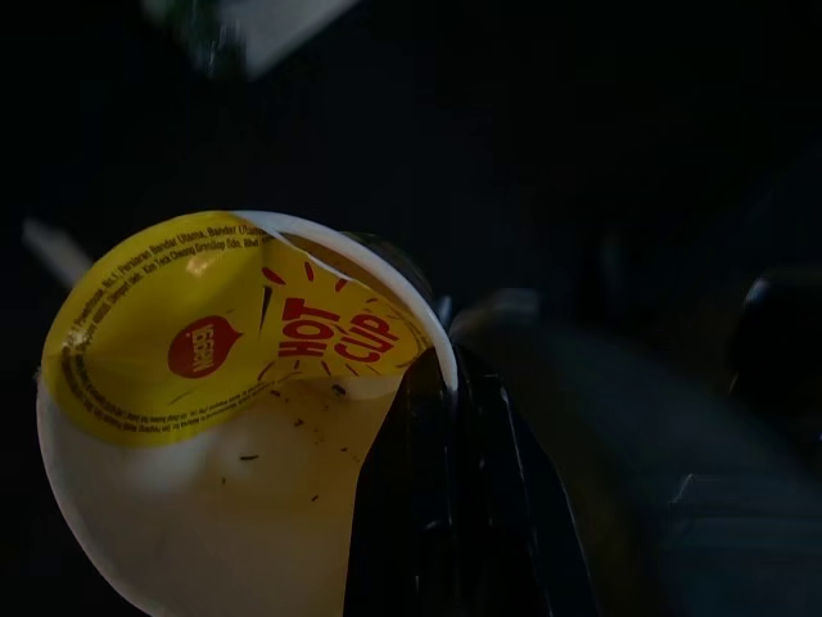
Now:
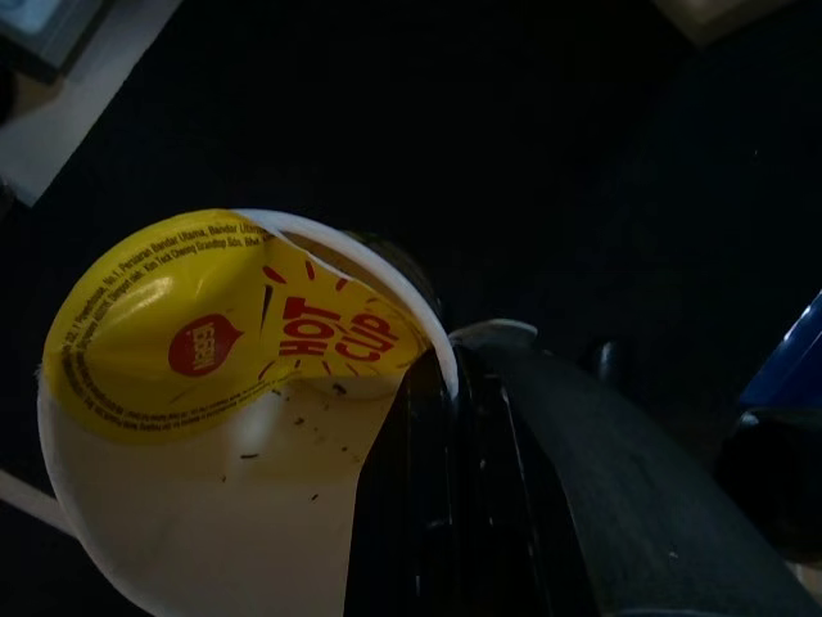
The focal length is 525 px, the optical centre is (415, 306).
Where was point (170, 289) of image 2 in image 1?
moved
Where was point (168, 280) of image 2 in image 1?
moved
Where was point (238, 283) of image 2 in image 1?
on the gripper
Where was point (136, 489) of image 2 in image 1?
on the gripper
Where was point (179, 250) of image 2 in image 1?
on the gripper
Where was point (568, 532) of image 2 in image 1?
on the gripper
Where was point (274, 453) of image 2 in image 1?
moved
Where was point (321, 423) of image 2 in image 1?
moved
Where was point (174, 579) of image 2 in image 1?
on the gripper
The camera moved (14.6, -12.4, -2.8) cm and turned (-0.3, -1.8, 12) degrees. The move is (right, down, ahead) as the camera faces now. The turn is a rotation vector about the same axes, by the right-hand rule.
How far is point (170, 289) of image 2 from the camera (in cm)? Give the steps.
Match in image 1: it moved, so can't triangulate
Depth: about 9.3 cm
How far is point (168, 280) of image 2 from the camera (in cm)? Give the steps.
Match in image 1: it moved, so can't triangulate
Depth: about 9.2 cm
